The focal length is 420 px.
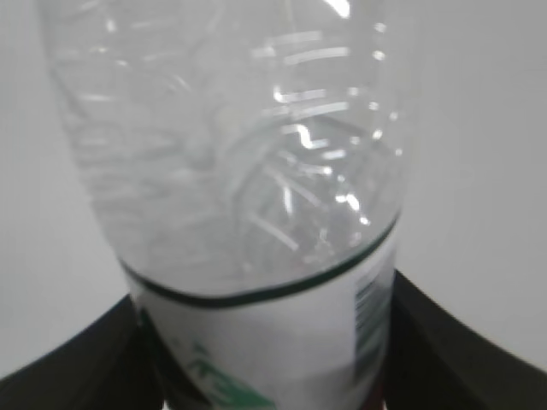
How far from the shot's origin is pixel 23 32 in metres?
0.326

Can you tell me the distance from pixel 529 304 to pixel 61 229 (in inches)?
13.63

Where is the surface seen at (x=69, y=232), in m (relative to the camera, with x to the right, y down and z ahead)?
(-0.162, 0.034, 0.333)

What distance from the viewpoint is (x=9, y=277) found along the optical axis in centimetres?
29.2

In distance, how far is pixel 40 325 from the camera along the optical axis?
0.314 meters

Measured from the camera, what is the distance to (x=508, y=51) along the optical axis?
30.6cm

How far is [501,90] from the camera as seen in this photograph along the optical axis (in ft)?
0.999

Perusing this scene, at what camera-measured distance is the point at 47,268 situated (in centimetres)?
32.5

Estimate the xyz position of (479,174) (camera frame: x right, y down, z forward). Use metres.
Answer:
(0.141, -0.010, 0.293)

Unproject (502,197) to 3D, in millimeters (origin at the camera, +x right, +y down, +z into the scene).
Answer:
(155, 6, 289)

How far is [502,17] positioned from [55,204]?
1.208 ft

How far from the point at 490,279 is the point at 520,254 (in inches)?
1.04

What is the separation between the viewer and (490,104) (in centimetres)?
30.5

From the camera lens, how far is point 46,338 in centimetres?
31.8

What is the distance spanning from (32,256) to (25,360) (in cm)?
7.2

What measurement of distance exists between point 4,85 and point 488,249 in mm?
361

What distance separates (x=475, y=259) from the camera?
289 millimetres
